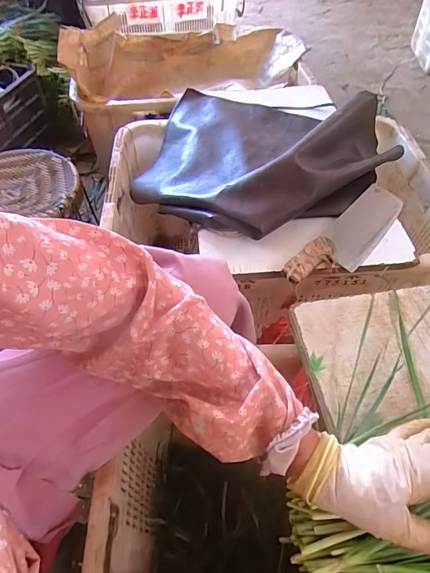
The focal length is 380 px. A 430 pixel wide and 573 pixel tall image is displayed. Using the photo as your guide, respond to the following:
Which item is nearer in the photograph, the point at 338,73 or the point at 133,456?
the point at 133,456

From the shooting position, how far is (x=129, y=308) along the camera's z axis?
343mm

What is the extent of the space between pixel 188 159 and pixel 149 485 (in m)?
0.630

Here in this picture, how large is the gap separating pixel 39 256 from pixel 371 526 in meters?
0.333

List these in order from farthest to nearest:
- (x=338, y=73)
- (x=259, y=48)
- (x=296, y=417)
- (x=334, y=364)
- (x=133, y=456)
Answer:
(x=338, y=73), (x=259, y=48), (x=133, y=456), (x=334, y=364), (x=296, y=417)

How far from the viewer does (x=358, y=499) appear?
0.313 metres

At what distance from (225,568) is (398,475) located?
45.4 cm

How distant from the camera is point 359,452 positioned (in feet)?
1.156

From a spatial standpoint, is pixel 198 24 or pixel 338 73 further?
pixel 338 73

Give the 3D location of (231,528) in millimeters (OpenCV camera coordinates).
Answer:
(28, 426, 669)

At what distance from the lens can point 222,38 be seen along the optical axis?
135.3 centimetres

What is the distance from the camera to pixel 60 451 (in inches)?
16.47

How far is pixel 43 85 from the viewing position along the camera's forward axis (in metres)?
1.418

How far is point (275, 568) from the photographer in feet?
2.035

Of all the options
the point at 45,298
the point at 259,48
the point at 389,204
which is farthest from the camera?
the point at 259,48

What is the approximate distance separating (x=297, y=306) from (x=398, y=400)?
17.9 cm

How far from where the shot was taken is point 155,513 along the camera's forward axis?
2.269 feet

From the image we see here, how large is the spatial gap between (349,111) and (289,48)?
698 mm

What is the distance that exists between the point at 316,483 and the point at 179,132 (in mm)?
773

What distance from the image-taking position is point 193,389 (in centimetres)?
37.7

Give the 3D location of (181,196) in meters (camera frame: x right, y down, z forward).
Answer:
(-0.061, -0.162, 0.685)

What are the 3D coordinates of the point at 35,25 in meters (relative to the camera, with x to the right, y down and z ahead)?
(-0.755, -1.097, 1.586)

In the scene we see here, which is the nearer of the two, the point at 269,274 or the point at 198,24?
the point at 269,274
